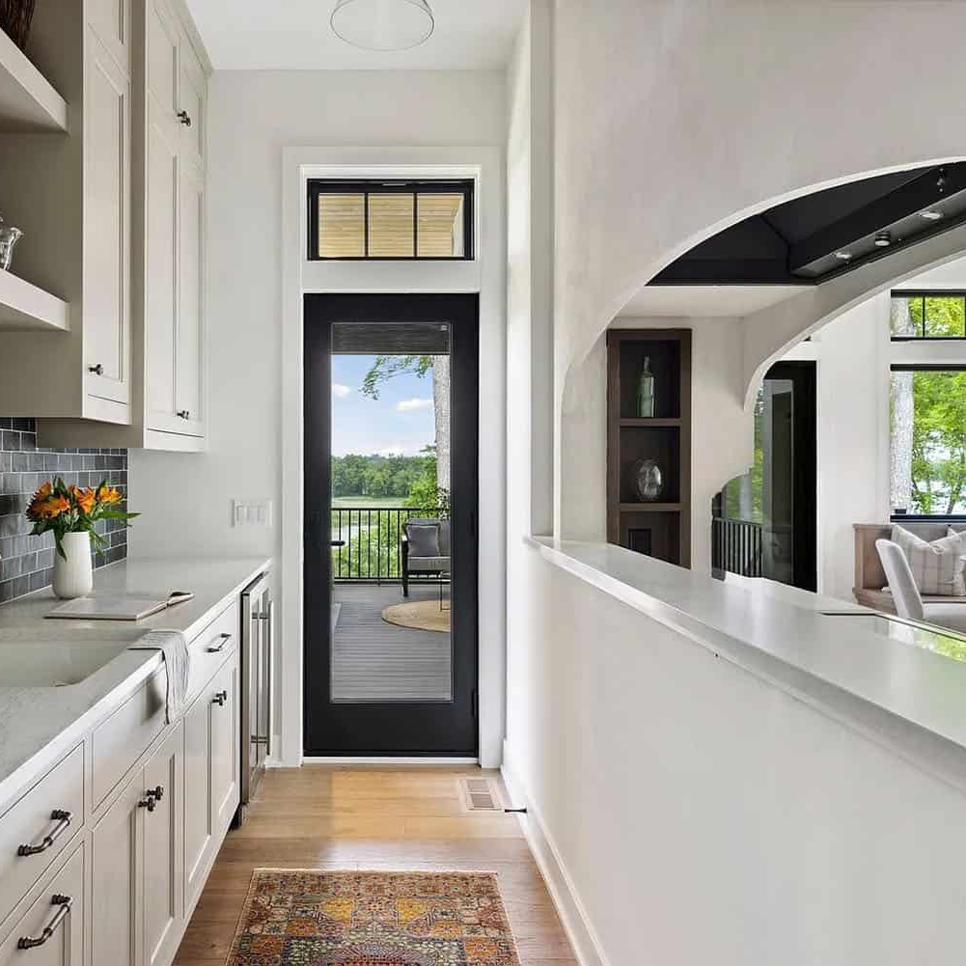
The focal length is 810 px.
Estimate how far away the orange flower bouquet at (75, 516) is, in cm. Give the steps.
Edges: (25, 515), (139, 515)
True span: about 33.3 cm
Span in the image = 139 - 25 = 114 px
Distance = focal length * true span / span in the image = 810 * 33.3 / 114 = 236.6 cm
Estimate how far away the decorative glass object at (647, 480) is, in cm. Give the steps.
Edges: (649, 458), (649, 502)
True span: about 14.8 cm
Span in the image = 502 - 458 = 44 px
Distance = focal length * true span / span in the image = 810 * 14.8 / 44 = 272.5 cm
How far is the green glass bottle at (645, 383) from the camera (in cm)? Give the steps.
Edges: (646, 356), (646, 417)
True span: about 20.6 cm
Span in the image = 417 - 356 = 61 px
Distance = focal length * true span / span in the image = 810 * 20.6 / 61 = 273.5 cm
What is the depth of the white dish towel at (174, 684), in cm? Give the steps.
Edges: (147, 631), (184, 711)
True span: about 20.0 cm
Span in the image = sqrt((184 - 147)^2 + (711 - 631)^2) = 88 px
Distance = focal length * true span / span in the image = 810 * 20.0 / 88 = 184.1 cm
